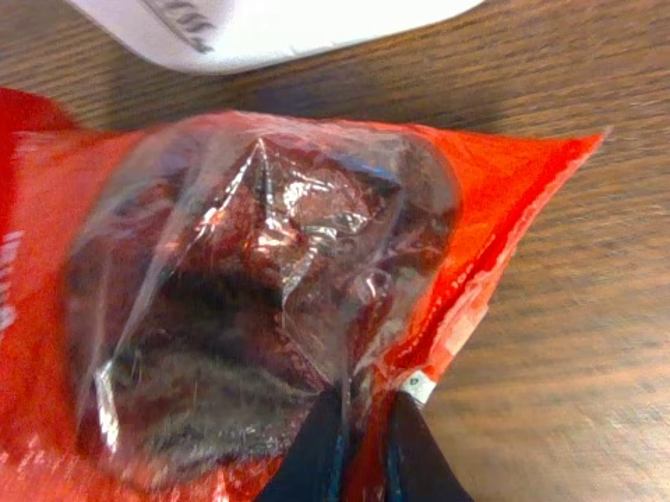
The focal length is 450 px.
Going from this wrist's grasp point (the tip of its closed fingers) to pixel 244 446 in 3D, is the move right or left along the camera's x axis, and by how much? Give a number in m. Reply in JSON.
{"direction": "left", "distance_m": 0.023}

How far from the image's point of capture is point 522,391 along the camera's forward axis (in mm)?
114

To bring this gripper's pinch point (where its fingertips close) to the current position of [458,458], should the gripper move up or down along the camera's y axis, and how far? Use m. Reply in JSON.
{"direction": "down", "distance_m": 0.021}

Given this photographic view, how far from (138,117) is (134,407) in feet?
0.29

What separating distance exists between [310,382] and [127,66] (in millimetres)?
110

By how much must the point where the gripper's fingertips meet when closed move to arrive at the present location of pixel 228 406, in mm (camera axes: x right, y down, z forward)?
(-26, -5, -8)

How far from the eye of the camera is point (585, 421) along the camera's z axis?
4.36 inches

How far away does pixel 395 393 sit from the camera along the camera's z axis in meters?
0.09

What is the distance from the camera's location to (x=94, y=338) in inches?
3.47

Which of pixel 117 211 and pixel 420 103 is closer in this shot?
pixel 117 211

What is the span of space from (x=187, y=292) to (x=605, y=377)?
0.10 m

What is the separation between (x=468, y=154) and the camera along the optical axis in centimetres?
9.5

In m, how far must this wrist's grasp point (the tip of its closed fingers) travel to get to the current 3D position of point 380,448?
0.01

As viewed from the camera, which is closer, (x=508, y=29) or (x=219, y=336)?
(x=219, y=336)

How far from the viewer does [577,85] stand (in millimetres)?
107

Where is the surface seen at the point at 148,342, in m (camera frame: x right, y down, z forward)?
(-0.035, 0.017, 0.088)

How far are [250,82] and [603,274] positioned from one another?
4.18 inches

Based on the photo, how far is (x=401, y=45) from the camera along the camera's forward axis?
117mm

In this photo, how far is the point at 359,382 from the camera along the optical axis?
8.4 centimetres

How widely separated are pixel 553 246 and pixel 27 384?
118mm

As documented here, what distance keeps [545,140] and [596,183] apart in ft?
0.06

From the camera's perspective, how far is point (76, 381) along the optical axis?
0.09 meters

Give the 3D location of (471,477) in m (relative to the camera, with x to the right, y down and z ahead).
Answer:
(0.037, 0.061, 0.119)

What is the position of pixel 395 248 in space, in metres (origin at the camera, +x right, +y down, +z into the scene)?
(0.012, 0.000, 0.090)
